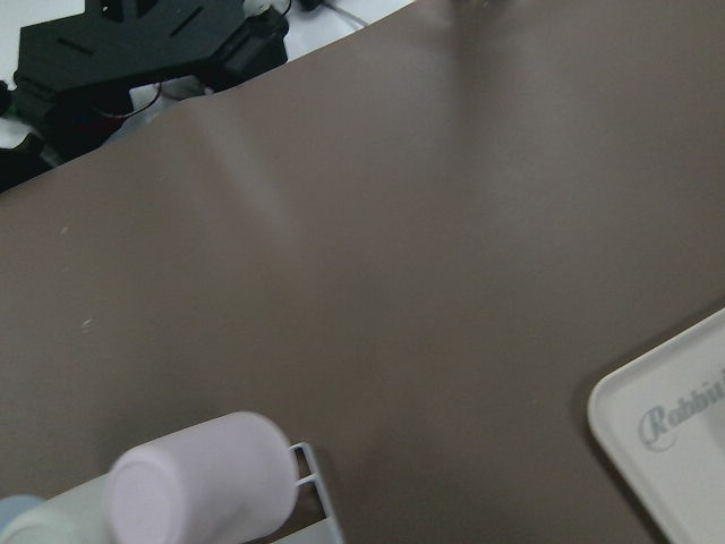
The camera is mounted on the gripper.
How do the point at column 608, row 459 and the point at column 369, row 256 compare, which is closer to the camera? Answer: the point at column 608, row 459
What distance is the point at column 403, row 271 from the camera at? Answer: 44.1 cm
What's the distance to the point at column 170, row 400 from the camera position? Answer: 43.5 cm
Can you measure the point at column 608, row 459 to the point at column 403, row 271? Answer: 20.9 cm
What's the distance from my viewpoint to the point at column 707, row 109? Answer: 44.7 cm
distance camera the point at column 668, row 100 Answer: 45.3 cm
